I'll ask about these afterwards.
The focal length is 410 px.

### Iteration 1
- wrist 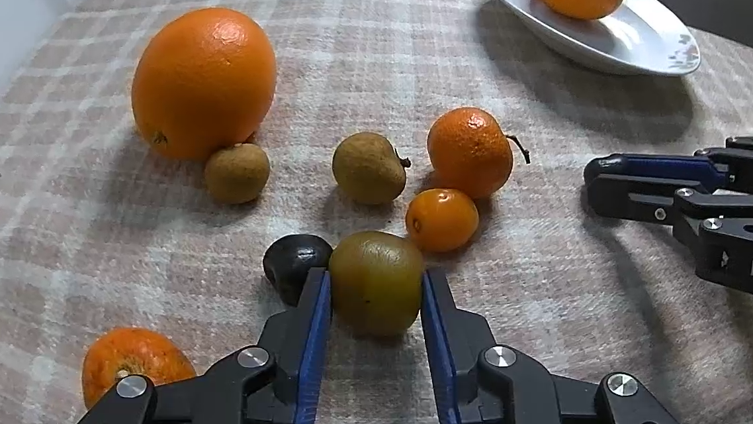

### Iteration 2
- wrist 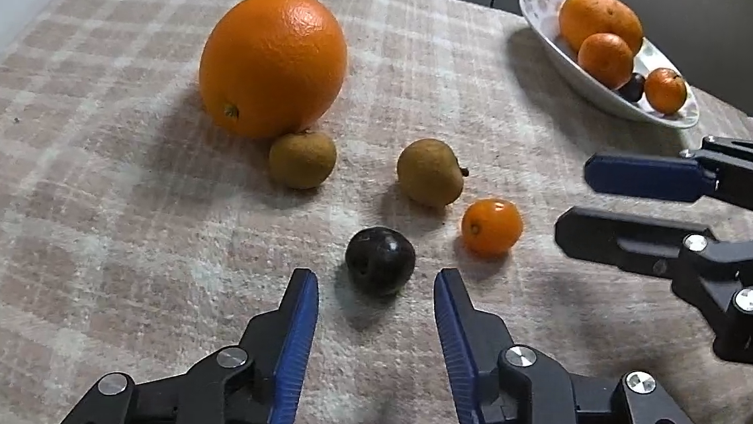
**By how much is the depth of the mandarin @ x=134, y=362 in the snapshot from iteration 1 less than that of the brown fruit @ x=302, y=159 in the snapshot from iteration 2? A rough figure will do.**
7 cm


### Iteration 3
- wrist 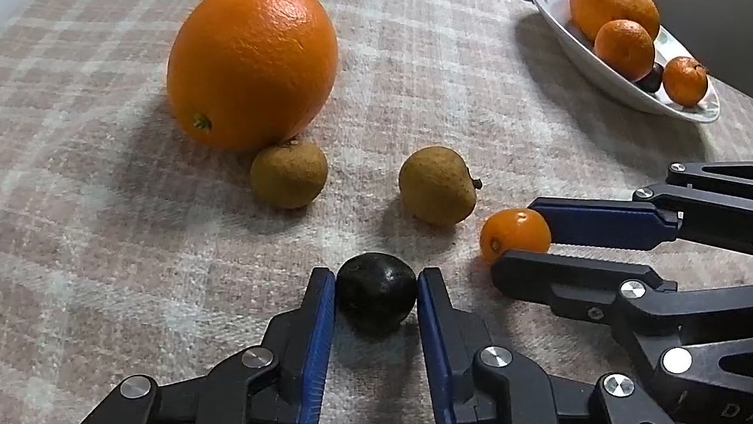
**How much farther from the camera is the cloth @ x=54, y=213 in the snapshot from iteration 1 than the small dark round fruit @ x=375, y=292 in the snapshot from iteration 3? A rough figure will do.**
4 cm


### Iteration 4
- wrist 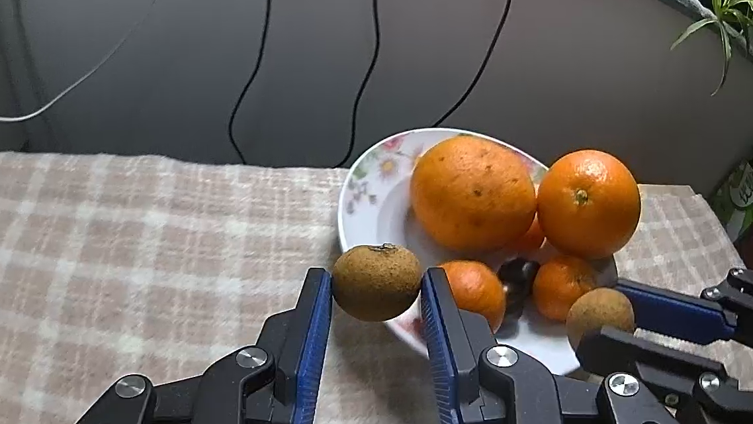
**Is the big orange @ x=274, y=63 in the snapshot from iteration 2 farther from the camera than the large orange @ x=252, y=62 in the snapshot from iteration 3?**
yes

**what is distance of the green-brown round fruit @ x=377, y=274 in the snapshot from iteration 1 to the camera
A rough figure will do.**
11 cm

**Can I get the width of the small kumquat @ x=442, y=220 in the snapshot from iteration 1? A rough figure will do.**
3 cm

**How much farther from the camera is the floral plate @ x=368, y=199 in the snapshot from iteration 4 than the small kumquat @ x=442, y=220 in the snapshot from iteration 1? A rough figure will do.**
9 cm

